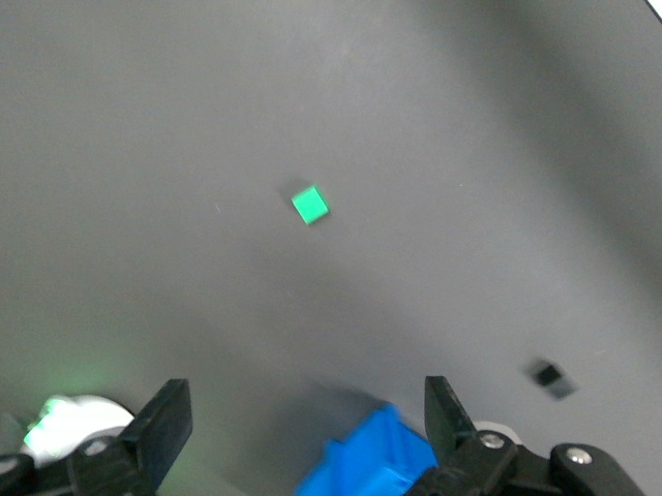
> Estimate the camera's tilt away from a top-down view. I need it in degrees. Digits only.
16
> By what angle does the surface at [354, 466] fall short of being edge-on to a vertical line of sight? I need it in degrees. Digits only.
7
